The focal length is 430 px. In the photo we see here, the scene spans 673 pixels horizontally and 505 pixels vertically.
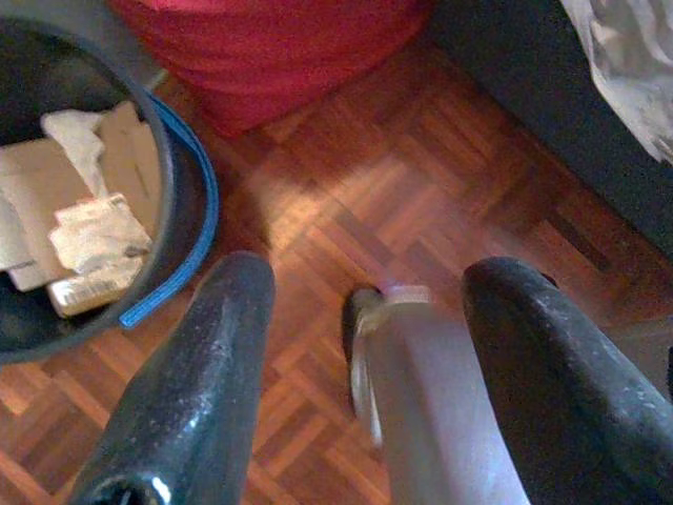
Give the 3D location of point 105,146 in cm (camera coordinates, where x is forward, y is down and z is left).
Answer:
(50.0, -12.3, 27.1)

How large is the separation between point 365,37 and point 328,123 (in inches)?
5.80

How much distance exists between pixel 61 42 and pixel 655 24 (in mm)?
528

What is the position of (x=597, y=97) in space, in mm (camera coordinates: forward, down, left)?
(462, -170, -289)

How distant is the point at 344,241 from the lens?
64.7 cm

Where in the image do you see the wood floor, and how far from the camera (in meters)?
(420, 158), 0.650 meters

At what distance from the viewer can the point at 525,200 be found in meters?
0.645

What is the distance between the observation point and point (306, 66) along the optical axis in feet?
1.730

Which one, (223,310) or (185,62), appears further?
(185,62)

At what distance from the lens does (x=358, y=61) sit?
574mm

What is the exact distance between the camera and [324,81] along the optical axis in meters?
0.573

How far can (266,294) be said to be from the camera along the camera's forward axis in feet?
0.283

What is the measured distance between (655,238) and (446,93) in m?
0.372

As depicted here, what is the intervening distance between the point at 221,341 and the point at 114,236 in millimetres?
505

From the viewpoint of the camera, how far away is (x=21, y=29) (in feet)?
1.281

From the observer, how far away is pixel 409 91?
65.3 cm

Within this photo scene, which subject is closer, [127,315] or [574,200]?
[127,315]

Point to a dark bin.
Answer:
(158, 211)

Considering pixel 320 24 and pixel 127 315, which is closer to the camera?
pixel 127 315
